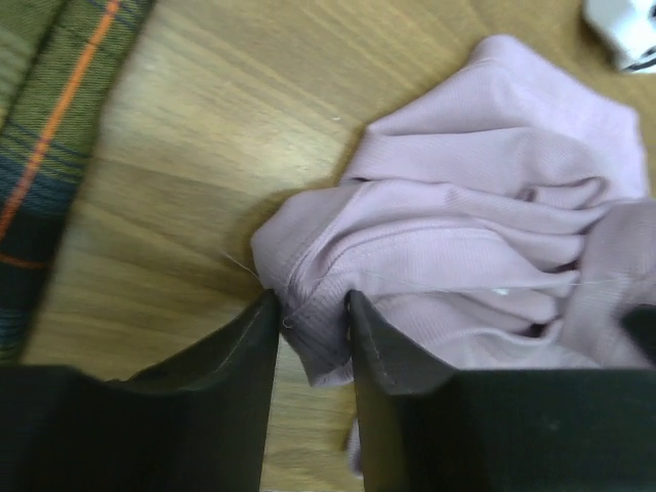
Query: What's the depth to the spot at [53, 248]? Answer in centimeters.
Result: Estimated at 12.0 centimeters.
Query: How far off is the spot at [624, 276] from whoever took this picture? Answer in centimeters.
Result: About 17.2 centimeters from the camera.
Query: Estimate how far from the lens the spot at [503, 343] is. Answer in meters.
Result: 0.183 meters or so.
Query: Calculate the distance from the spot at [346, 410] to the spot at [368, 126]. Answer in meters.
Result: I get 0.133 meters.
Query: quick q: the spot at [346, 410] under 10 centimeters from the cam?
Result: No.
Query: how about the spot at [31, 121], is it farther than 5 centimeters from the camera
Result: Yes.
